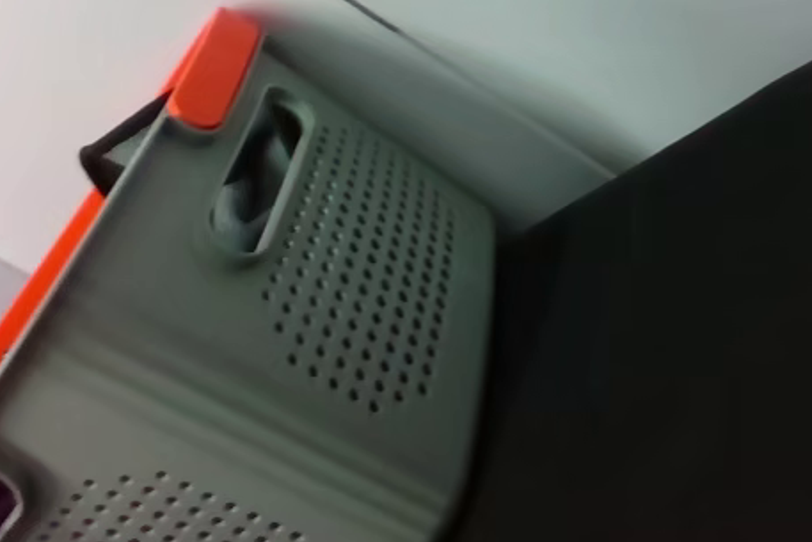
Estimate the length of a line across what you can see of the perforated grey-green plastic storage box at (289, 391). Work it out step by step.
Actual size ≈ 18.4 cm
Edges: (73, 254), (455, 496)
Size in the image = sqrt((455 - 73)^2 + (496 - 254)^2) = 452 px
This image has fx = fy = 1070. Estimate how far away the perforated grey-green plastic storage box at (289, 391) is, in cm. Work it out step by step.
Depth = focal length * actual size / size in the image = 1070 * 18.4 / 452 = 43.6 cm
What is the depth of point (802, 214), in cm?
40.1
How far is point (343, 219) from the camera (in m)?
0.50
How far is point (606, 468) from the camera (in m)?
0.41
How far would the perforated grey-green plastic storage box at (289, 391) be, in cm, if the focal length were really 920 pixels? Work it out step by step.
Depth = focal length * actual size / size in the image = 920 * 18.4 / 452 = 37.5 cm
